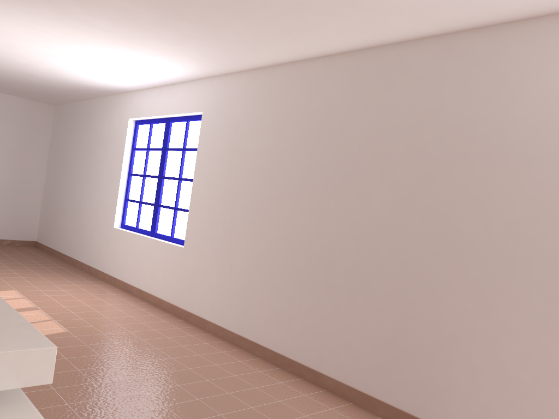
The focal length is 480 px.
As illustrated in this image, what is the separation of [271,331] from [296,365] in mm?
376

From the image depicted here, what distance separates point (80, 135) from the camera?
7.49 meters

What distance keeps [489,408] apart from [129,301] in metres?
3.89

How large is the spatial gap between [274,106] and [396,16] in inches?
60.3

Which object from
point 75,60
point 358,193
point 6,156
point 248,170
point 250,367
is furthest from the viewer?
point 6,156

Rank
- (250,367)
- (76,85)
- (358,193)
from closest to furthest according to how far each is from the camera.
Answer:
(358,193)
(250,367)
(76,85)

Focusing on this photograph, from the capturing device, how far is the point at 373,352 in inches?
128

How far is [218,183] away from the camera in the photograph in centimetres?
473

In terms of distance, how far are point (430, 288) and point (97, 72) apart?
440cm

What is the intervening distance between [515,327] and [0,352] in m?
2.43

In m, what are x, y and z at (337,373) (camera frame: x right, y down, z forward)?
(0.41, 1.17, 3.44)

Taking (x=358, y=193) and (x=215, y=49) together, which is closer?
(x=358, y=193)

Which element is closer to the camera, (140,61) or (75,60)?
(140,61)

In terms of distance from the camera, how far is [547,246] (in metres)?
2.53

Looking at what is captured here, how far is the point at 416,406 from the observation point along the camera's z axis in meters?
2.98

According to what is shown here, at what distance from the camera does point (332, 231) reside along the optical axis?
3612 millimetres

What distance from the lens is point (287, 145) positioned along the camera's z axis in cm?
406

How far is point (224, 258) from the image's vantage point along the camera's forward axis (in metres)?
4.54

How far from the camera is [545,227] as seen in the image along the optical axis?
2551mm

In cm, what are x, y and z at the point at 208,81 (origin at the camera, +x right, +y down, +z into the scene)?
(-74, -133, 504)

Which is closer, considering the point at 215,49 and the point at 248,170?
the point at 215,49

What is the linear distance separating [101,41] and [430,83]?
289cm

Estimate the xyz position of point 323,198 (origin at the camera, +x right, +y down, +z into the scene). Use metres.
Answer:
(0.34, -0.08, 3.70)
